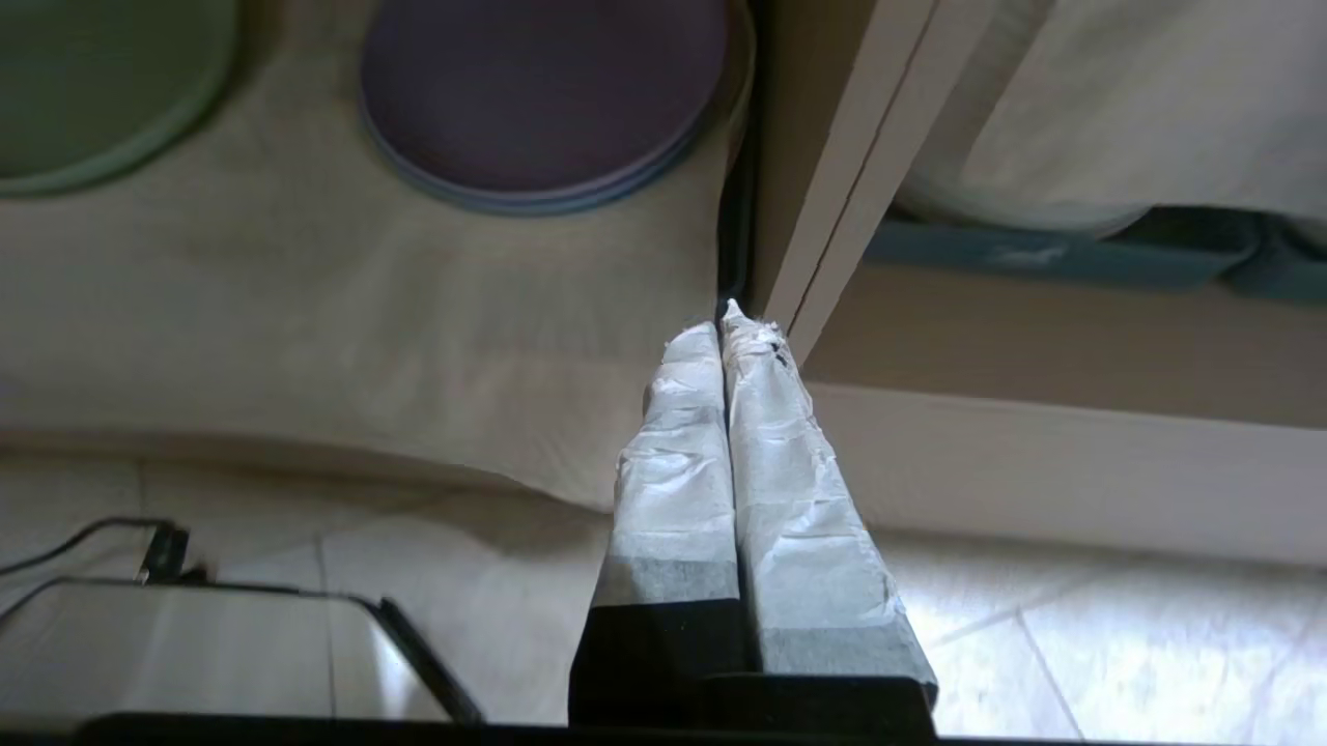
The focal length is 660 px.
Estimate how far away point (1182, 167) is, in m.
0.315
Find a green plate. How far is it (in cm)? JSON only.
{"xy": [92, 92], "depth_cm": 35.1}
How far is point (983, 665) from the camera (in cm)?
73.9
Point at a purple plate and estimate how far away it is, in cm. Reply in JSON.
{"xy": [539, 88], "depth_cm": 33.8}
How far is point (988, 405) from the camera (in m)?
0.354
